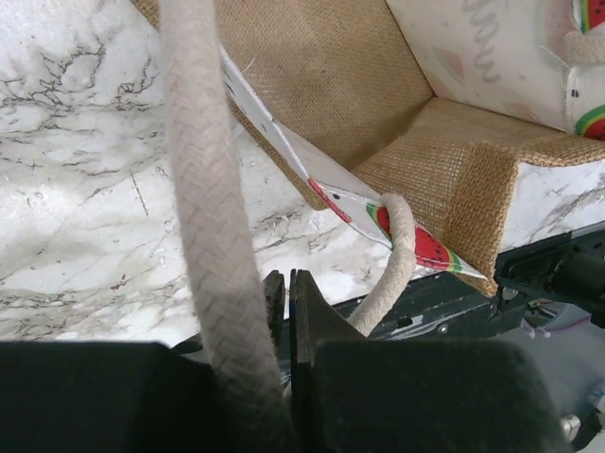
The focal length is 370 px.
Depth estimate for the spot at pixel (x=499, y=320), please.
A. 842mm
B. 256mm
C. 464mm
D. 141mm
C
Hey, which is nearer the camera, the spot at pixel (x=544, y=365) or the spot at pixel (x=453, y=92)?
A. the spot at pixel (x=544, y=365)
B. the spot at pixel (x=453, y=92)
B
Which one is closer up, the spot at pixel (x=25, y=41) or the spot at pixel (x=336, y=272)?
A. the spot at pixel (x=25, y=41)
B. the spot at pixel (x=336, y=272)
A
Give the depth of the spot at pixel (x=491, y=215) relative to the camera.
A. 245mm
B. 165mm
B
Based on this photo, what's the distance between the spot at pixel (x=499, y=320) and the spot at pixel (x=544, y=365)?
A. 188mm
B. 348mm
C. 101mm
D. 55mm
A
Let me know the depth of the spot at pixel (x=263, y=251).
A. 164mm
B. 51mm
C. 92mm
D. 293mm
D
